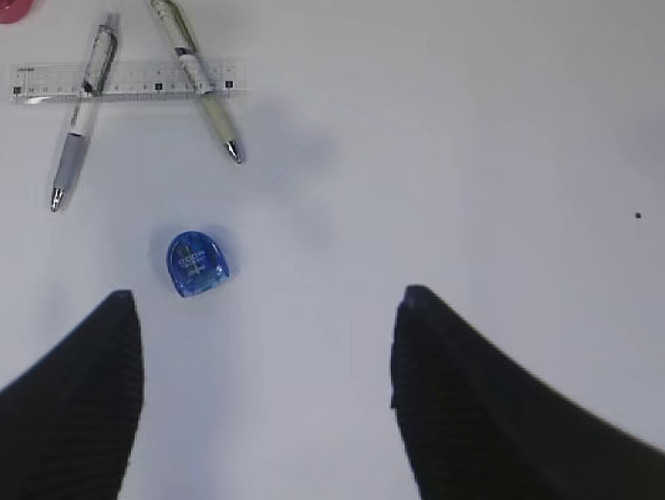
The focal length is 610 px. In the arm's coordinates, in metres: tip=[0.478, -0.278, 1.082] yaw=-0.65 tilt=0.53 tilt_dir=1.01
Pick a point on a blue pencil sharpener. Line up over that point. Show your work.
Blue pencil sharpener: at (198, 269)
Going straight down, the gripper lands at: (275, 260)
Error right in the picture ≈ -0.051 m
Error up in the picture ≈ -0.006 m
Picture right, in the arm's axes = (cos(yaw), sin(yaw)) = (cos(-0.65), sin(-0.65)) = (0.796, -0.605)
Picture up, in the arm's axes = (-sin(yaw), cos(yaw)) = (0.605, 0.796)
Move = error right * picture right + error up * picture up = -0.051 * (0.796, -0.605) + (-0.006) * (0.605, 0.796) = (-0.044, 0.026) m
Goal = tip + move = (0.478, -0.278) + (-0.044, 0.026) = (0.434, -0.252) m
Distance to move = sqrt((-0.044)^2 + 0.026^2) = 0.051 m
Lined up already (within 0.02 m)? 0.051 >= 0.02, so no
